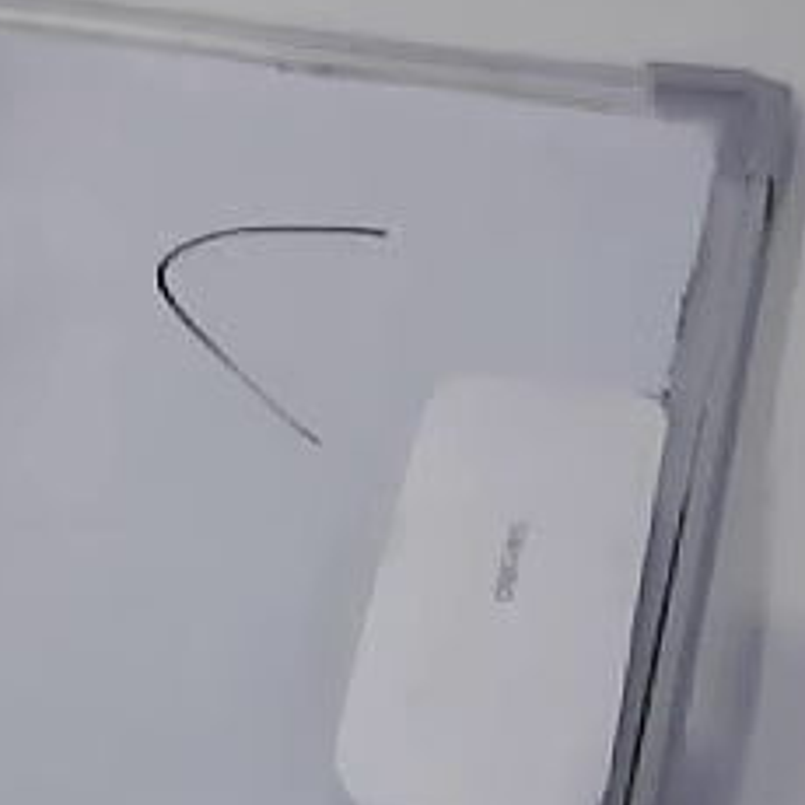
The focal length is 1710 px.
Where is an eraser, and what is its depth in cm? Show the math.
Position in the image: (498, 610)
Edges: (371, 592), (630, 635)
Size in the image = √((630 − 371)² + (635 − 592)²) = 263 px
Physical size ≈ 6.0 cm
Distance = focal length × physical size ÷ size in the image = 1710 × 6.0 ÷ 263 = 39.0 cm
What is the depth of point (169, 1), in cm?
57.5
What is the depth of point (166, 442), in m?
0.46
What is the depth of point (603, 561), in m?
0.39
